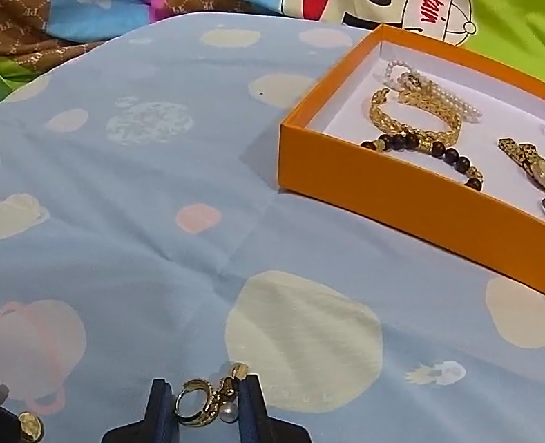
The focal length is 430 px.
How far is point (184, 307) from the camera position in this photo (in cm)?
14.4

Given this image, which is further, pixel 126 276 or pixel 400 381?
pixel 126 276

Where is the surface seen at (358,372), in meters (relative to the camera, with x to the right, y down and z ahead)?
(0.028, 0.047, 0.128)

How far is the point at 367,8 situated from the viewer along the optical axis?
40.9 cm

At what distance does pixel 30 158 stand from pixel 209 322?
0.15 metres

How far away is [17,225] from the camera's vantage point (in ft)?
0.57

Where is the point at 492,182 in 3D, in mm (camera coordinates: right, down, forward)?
(121, -25, 212)

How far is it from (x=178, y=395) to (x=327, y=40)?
32.3 centimetres

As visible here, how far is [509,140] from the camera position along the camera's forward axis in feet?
0.79

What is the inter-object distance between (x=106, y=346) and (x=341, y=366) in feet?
0.26

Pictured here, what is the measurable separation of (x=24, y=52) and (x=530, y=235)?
23.11 inches

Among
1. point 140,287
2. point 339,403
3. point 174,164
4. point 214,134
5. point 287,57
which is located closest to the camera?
point 339,403

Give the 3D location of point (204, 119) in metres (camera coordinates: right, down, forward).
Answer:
(-0.038, -0.059, 0.239)

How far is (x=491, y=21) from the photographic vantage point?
0.40 m

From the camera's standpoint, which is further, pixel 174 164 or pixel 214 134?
pixel 214 134

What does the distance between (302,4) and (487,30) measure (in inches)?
8.23

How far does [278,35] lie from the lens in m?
0.36

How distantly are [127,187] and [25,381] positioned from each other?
0.10 metres

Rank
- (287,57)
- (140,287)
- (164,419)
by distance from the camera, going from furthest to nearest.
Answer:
(287,57) → (140,287) → (164,419)

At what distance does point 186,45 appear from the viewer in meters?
0.34

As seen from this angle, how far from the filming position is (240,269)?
158 mm

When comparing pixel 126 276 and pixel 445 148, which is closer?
pixel 126 276

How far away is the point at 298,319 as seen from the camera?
0.14 meters
